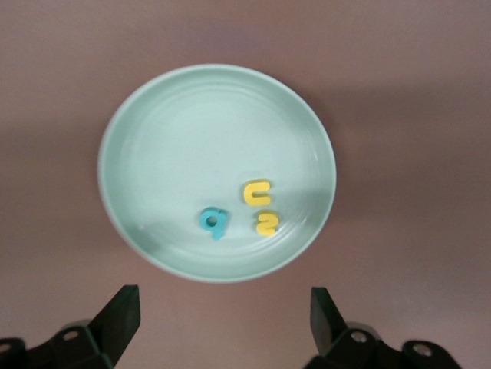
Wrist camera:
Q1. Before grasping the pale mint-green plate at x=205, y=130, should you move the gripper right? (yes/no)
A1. no

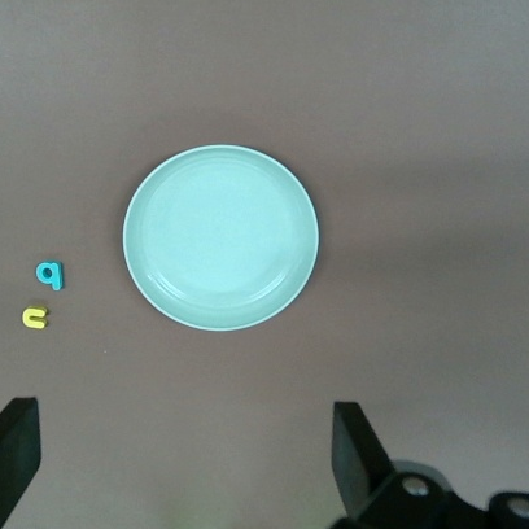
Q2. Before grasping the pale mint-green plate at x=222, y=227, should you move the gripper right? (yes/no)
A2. yes

